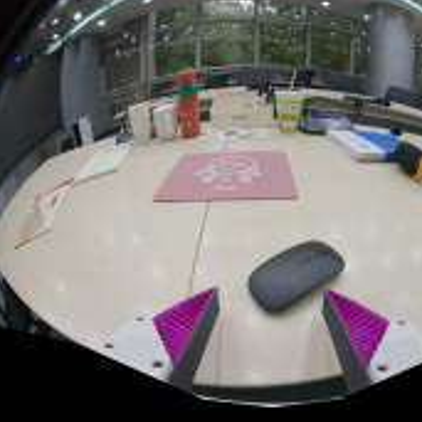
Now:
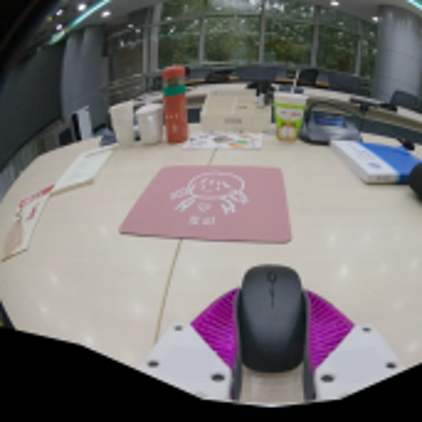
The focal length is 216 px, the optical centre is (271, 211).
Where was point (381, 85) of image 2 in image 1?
[375, 82]
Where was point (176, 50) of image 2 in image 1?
[172, 57]
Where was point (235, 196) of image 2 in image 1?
[250, 171]
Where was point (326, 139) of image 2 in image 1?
[323, 129]
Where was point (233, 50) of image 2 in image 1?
[228, 55]
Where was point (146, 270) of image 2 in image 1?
[182, 223]
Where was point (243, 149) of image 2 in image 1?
[251, 139]
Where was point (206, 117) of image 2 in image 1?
[215, 114]
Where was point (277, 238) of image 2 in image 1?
[287, 195]
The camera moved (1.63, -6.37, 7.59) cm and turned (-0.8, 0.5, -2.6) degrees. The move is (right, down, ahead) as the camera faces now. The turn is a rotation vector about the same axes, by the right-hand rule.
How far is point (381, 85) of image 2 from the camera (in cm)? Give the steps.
In image 1: (375, 82)
Lens distortion: too large to triangulate
Estimated depth ≈ 310.7 cm
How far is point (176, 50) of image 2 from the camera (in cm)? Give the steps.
In image 1: (172, 57)
Lens distortion: too large to triangulate
Estimated depth ≈ 339.5 cm
